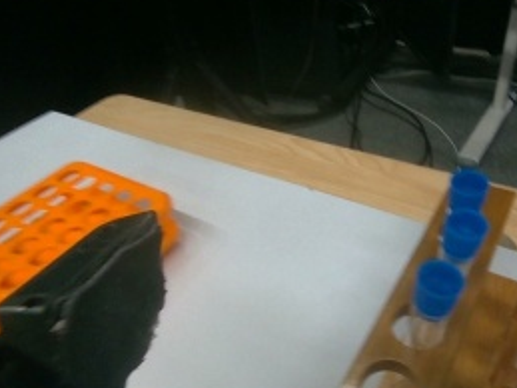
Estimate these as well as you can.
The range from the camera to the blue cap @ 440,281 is 15.4 cm.
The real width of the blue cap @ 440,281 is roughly 1.5 cm.
